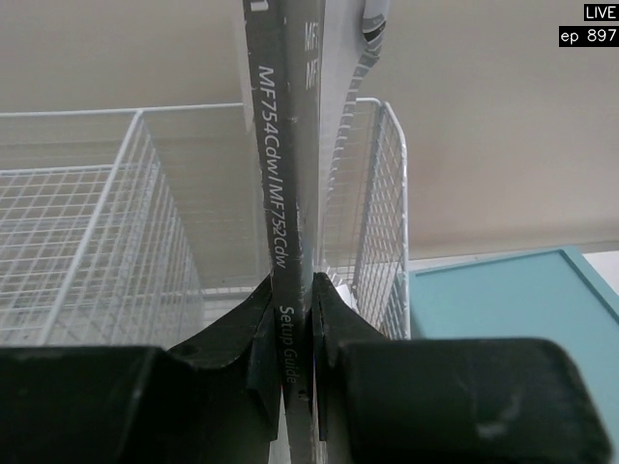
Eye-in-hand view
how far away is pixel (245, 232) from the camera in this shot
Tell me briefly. Depth: 0.412 m.
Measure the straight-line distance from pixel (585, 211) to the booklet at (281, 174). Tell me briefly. About 0.547 m apart.
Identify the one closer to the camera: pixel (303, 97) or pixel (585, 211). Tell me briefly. Pixel (303, 97).
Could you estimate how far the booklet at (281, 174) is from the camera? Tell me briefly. The depth is 0.079 m.
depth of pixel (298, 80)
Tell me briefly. Estimated at 0.073 m.
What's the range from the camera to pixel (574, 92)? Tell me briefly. 0.353 m or so.
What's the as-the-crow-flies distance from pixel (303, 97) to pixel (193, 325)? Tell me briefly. Around 0.365 m, point to point.
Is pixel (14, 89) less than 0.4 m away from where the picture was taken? yes
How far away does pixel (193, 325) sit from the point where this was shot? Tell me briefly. Its depth is about 0.399 m.
